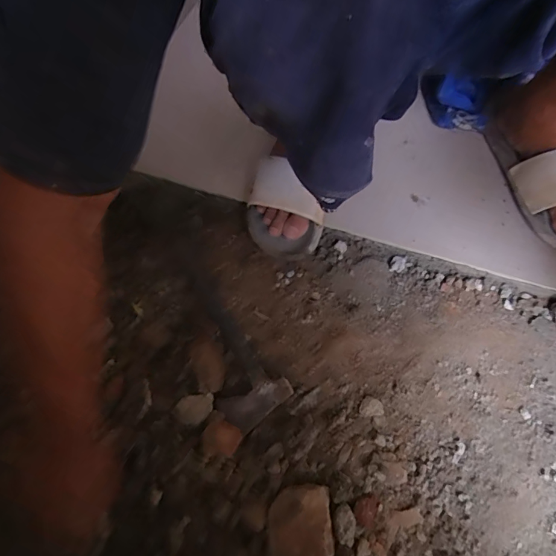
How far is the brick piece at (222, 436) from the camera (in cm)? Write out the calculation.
Opposite edges: (201, 437), (243, 437)
Real size ≈ 5.0 cm
Size in pixels = 243 - 201 = 42 px
Focal length ≈ 380 px
Distance from the camera = focal length * real size / size in pixels = 380 * 5.0 / 42 = 45.2 cm
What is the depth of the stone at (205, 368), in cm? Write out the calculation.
Opposite edges: (203, 336), (212, 393)
Real size ≈ 7.6 cm
Size in pixels = sqrt((212 - 203)^2 + (393 - 336)^2) = 58 px
Distance from the camera = focal length * real size / size in pixels = 380 * 7.6 / 58 = 49.8 cm
